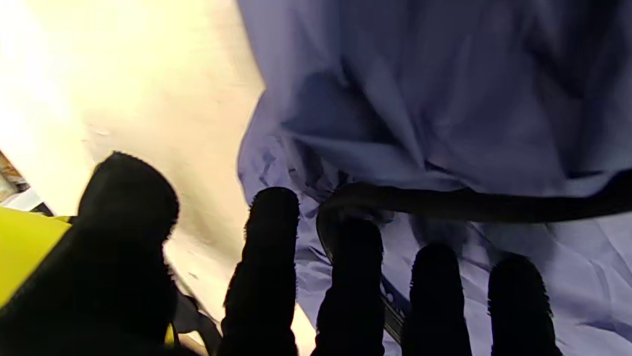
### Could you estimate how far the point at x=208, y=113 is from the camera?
Looking through the camera, the point at x=208, y=113 is about 25 centimeters away.

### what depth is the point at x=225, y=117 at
Relative to the camera, the point at x=225, y=117 sits at a depth of 24 centimeters.

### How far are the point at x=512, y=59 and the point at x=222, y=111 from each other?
The point at x=512, y=59 and the point at x=222, y=111 are 18 centimeters apart.

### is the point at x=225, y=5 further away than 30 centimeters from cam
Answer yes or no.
No.

